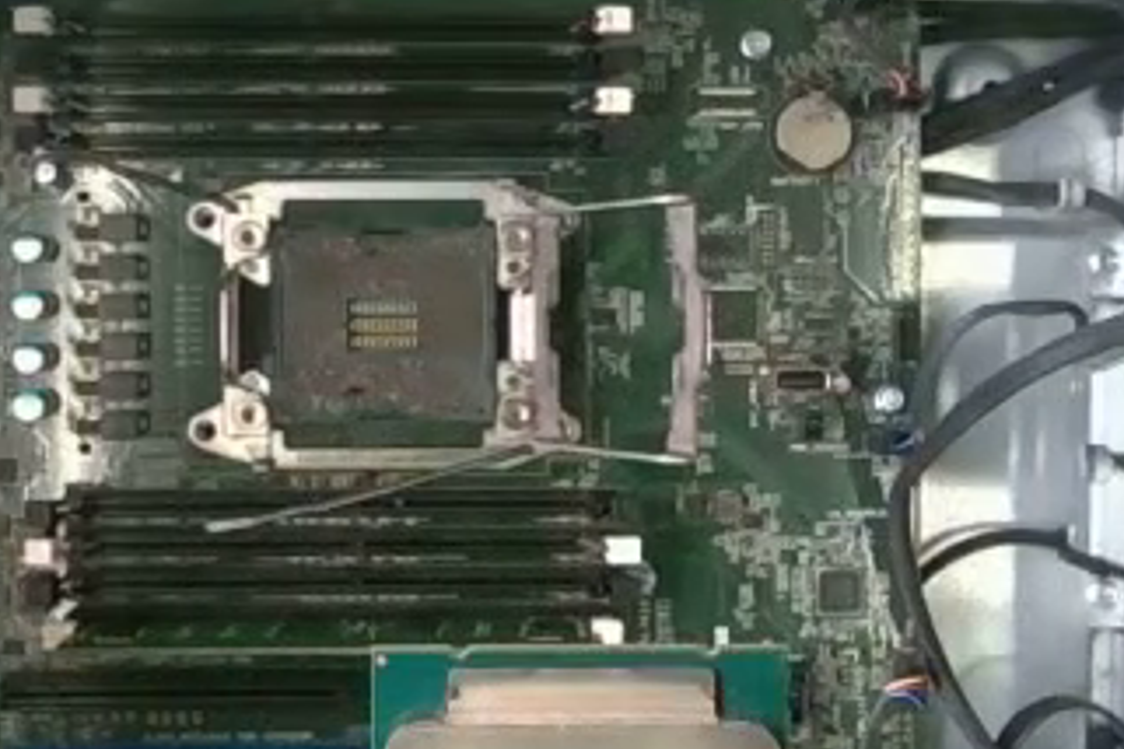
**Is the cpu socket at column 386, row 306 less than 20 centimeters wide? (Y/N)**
Y.

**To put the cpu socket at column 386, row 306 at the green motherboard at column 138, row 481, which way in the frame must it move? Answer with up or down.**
down

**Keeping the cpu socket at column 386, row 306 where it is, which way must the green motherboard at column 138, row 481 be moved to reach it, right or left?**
right

